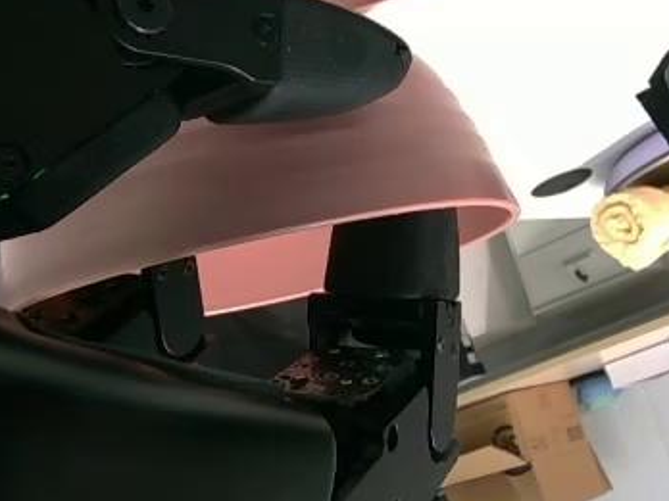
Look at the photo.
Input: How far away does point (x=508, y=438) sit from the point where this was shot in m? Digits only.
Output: 1.90
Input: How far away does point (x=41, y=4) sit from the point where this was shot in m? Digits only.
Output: 0.08
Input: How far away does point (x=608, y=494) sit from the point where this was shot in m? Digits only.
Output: 2.05
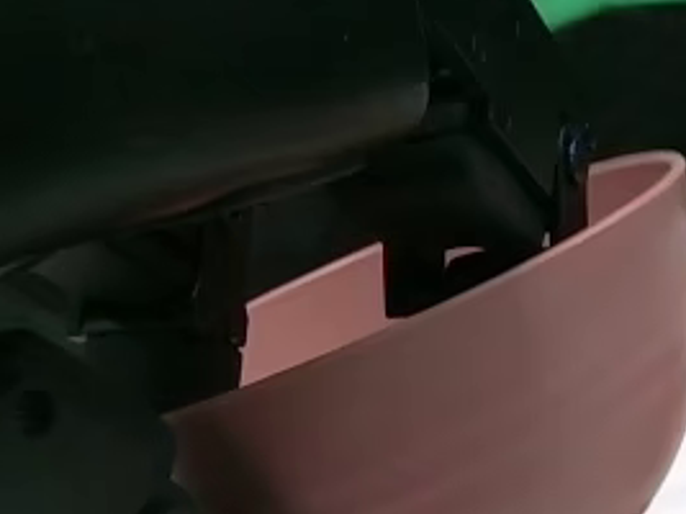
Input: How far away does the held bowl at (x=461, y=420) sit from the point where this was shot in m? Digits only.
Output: 0.12
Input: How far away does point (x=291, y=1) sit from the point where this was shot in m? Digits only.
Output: 0.09
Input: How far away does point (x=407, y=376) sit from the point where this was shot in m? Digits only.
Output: 0.12
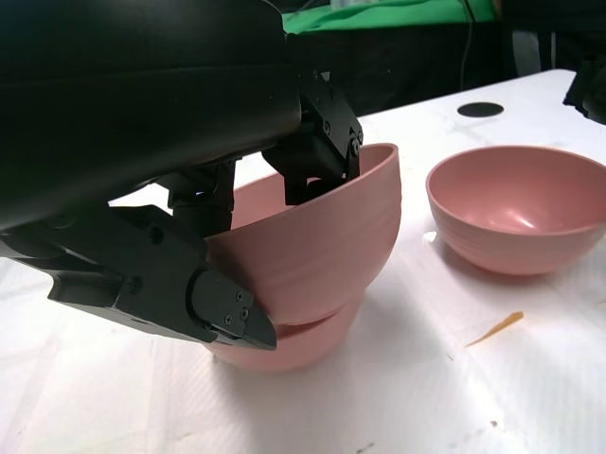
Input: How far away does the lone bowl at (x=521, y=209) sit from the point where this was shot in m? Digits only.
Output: 0.30
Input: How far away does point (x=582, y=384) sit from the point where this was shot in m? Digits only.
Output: 0.20
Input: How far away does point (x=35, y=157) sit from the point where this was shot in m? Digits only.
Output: 0.05
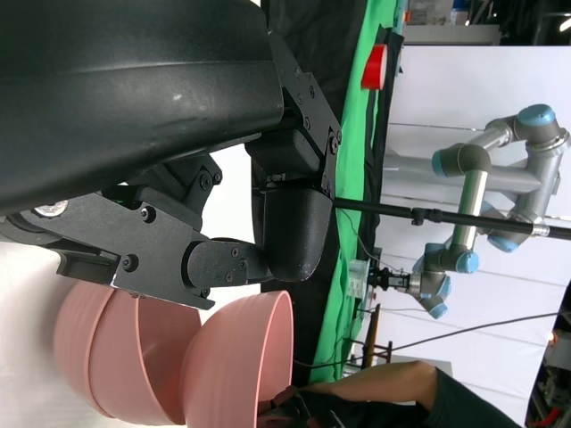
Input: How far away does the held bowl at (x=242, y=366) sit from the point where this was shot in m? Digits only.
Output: 0.22
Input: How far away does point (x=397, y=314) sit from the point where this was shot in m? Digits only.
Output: 2.01
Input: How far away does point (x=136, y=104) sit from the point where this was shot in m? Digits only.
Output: 0.06
